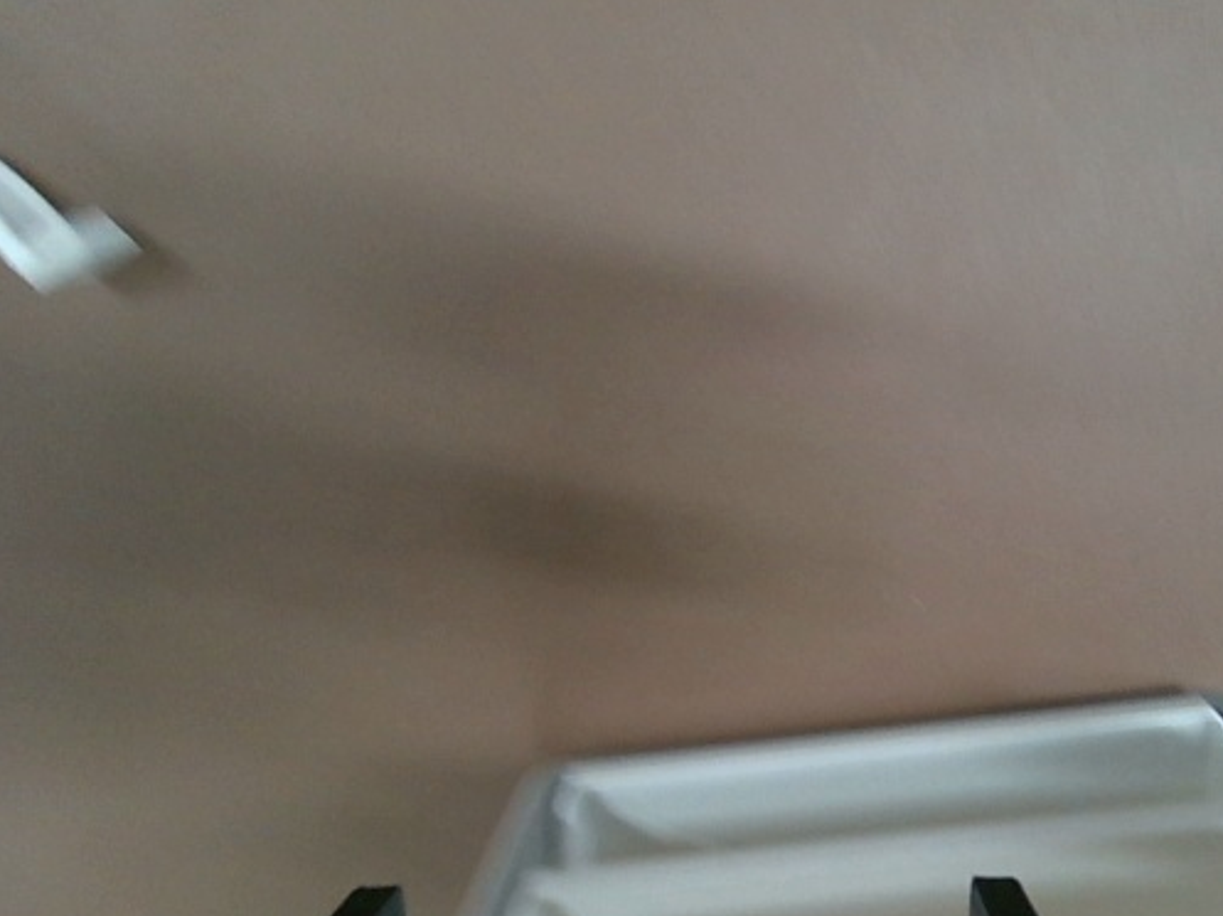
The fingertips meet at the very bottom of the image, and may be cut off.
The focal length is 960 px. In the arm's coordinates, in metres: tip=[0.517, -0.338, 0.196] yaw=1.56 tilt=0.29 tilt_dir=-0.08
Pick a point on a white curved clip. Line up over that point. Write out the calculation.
White curved clip: at (52, 247)
Going straight down, the gripper lands at: (734, 508)
Error right in the image ~ -0.220 m
Error up in the image ~ 0.098 m
Image right, in the arm's axes = (cos(yaw), sin(yaw)) = (cos(1.56), sin(1.56)) = (0.011, 1.000)
Image up, in the arm's axes = (-sin(yaw), cos(yaw)) = (-1.000, 0.011)
Move = error right * image right + error up * image up = -0.220 * (0.011, 1.000) + 0.098 * (-1.000, 0.011) = (-0.100, -0.219) m
Goal = tip + move = (0.517, -0.338) + (-0.100, -0.219) = (0.417, -0.557) m
Length of the move = sqrt((-0.100)**2 + (-0.219)**2) = 0.241 m
Already lined up (within 0.02 m)? 0.241 >= 0.02, so no
